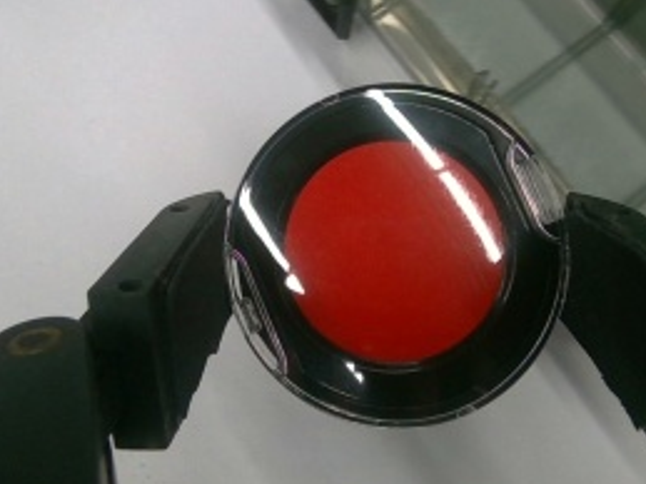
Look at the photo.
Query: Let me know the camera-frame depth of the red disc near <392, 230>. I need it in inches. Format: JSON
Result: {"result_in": 3.4}
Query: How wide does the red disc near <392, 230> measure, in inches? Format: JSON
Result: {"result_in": 1.3}
